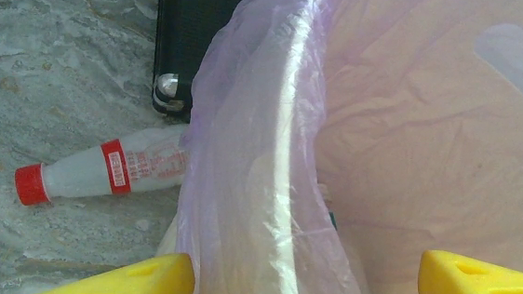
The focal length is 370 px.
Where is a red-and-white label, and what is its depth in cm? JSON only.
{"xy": [112, 149], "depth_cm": 29.2}
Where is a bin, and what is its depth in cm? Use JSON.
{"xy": [405, 70], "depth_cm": 23.6}
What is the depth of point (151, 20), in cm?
40.3
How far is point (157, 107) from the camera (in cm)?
35.4
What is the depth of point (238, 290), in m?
0.07
